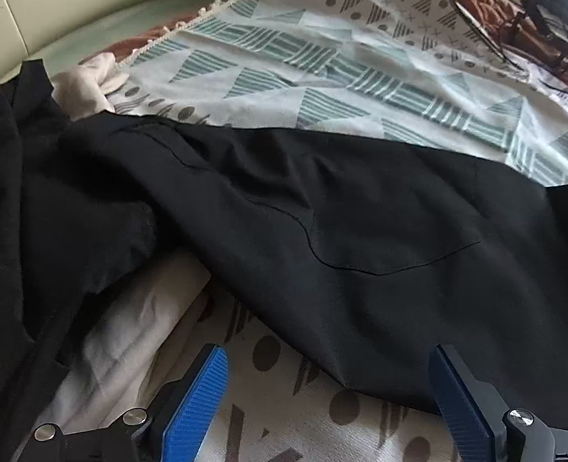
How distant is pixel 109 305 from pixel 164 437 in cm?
7.9

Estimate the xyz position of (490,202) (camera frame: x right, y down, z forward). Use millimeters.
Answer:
(144, -23, 206)

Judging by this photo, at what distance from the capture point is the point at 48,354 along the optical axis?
0.284 feet

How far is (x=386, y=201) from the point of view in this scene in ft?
0.668

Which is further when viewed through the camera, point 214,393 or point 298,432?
point 298,432

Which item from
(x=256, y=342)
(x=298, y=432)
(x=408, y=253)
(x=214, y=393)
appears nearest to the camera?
(x=214, y=393)

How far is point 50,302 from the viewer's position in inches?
3.70

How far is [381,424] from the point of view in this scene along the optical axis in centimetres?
12.7

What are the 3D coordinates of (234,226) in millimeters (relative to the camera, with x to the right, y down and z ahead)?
(-21, -2, 142)

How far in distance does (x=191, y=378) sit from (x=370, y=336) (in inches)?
3.42

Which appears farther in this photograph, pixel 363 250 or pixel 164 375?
pixel 363 250

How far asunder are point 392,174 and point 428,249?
63 mm

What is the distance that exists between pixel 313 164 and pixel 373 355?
0.133 m

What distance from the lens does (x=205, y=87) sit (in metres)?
0.305

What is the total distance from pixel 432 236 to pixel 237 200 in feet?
0.374

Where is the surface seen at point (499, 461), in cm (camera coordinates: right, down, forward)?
(4.7, 5.2, 5.2)

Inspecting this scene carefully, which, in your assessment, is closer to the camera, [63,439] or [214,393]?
[63,439]

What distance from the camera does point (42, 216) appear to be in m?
0.115

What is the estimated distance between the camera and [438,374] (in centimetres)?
9.4

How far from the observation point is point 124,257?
0.114 meters

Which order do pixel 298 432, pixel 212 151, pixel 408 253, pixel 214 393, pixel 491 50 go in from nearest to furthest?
pixel 214 393, pixel 298 432, pixel 408 253, pixel 212 151, pixel 491 50

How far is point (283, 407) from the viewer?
0.135m

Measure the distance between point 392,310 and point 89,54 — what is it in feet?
1.664
